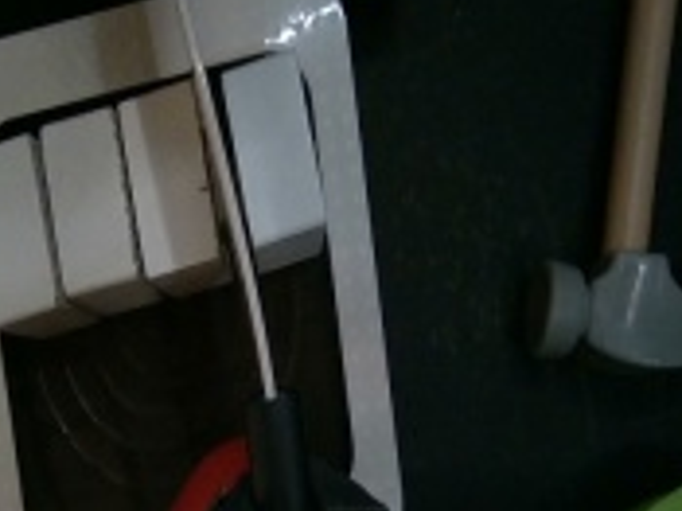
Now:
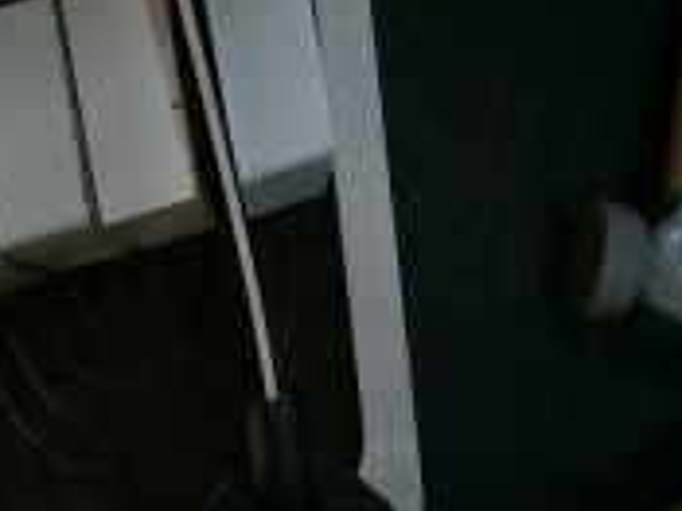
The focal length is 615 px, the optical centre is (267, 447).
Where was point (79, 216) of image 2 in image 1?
[129, 272]
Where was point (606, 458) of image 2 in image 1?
[563, 475]
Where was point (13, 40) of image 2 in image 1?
[81, 141]
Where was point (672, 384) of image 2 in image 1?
[618, 412]
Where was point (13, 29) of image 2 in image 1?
[82, 132]
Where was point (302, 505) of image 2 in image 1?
moved
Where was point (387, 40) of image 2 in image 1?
[374, 131]
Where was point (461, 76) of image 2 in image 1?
[435, 159]
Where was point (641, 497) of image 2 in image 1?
[594, 509]
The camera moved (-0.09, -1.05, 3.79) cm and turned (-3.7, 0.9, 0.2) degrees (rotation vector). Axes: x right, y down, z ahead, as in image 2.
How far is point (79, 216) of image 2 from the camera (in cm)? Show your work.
In image 1: (129, 272)
Lens distortion: small, but non-square pixels can throw off triangulation
Depth by eye: about 13.9 cm
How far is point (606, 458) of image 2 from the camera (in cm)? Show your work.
In image 1: (563, 475)
Lens distortion: small
Corrected for the turn = (563, 475) rotated by (3.7, -0.9, -0.2) degrees = (551, 434)
Disparity in x = 551 - 606 = -55 px
Pixels from centre = 551 - 267 = 284 px
Depth = (focal length * move right - pixels from centre * move ahead) / disparity = (615 * (-0.09) - 284 * 3.79) / (-55) = (-55.35 - 1076.36) / (-55) = -1131.71 / (-55) = 20.6 cm
